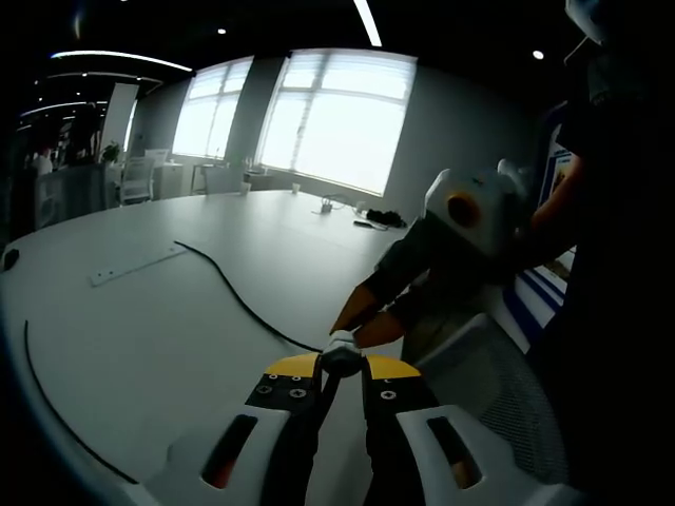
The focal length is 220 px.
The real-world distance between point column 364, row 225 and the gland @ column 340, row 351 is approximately 1.332 m.
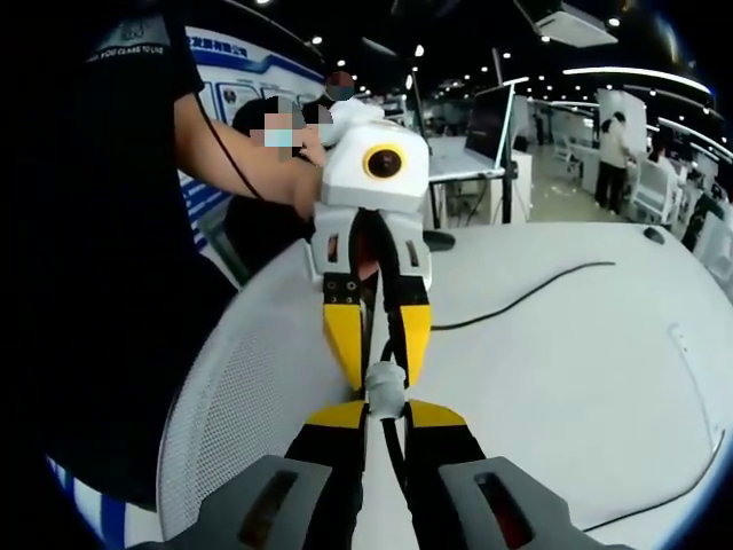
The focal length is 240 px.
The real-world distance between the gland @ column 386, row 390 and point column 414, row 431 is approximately 0.034 m.
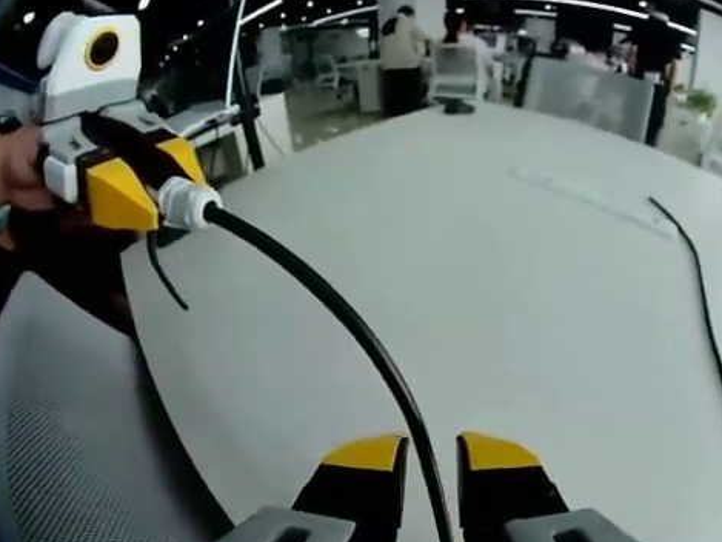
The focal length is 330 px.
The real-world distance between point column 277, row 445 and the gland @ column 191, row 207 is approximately 0.176 m.
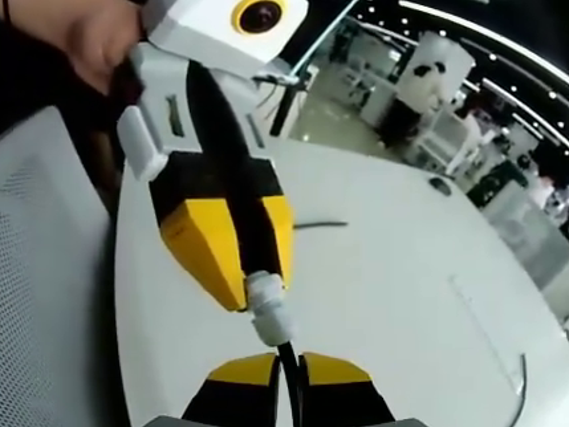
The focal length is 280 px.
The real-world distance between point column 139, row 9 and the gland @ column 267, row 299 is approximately 0.164 m.
